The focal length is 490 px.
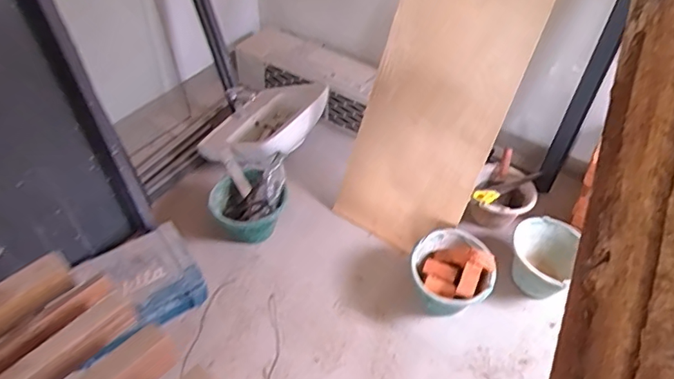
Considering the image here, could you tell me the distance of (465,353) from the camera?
1569 millimetres

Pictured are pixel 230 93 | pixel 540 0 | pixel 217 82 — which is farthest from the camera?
pixel 217 82

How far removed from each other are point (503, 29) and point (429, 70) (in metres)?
0.276

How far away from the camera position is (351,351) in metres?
1.558

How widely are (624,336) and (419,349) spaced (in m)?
1.352

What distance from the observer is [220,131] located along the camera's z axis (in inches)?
86.86

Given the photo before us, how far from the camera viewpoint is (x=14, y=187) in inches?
57.08

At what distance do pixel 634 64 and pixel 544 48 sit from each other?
77.04 inches

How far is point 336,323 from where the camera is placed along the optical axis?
1.627 meters

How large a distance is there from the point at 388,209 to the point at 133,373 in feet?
4.290

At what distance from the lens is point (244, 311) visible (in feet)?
5.433

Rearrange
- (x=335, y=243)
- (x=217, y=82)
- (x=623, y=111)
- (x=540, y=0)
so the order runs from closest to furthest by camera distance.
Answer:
(x=623, y=111) → (x=540, y=0) → (x=335, y=243) → (x=217, y=82)

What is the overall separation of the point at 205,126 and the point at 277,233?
723mm

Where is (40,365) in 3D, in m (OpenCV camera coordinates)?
(-0.369, 0.218, 0.621)

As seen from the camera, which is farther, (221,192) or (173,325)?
(221,192)

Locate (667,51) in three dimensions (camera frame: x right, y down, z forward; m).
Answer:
(0.236, -0.099, 0.338)

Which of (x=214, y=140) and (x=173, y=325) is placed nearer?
(x=173, y=325)

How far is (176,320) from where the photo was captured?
1.595 m

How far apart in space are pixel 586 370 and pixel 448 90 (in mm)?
1432

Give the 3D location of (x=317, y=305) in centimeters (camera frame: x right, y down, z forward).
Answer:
(-6.7, 39.4, 167.9)

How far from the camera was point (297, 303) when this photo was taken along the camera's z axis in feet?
5.559

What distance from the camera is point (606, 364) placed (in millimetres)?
290
